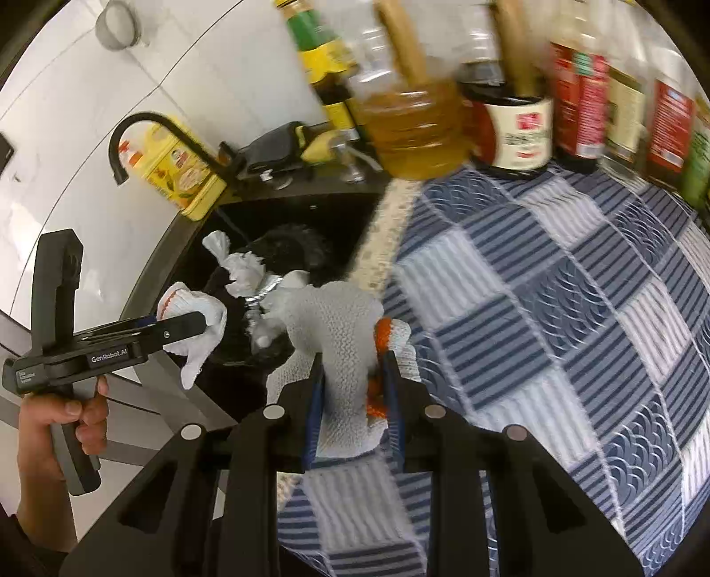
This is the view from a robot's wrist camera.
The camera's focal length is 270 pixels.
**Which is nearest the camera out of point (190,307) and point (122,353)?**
point (122,353)

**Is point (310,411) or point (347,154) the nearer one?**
point (310,411)

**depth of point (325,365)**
10.1 centimeters

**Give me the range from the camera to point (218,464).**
6.1 centimeters

